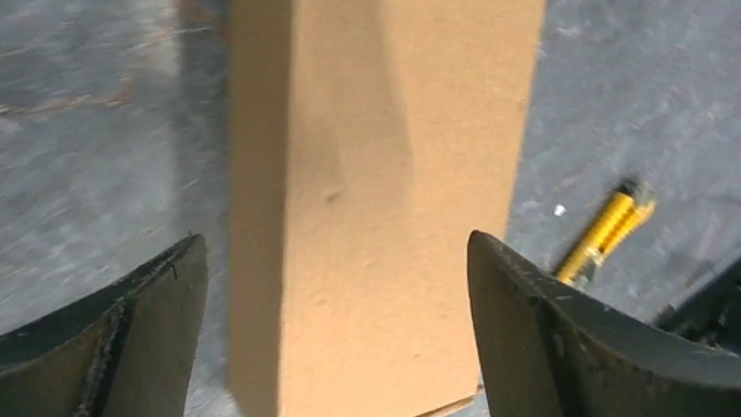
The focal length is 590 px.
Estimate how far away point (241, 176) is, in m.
0.198
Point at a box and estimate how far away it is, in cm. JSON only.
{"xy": [383, 40], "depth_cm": 16.4}
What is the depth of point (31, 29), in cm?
16.3
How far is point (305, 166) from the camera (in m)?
0.164
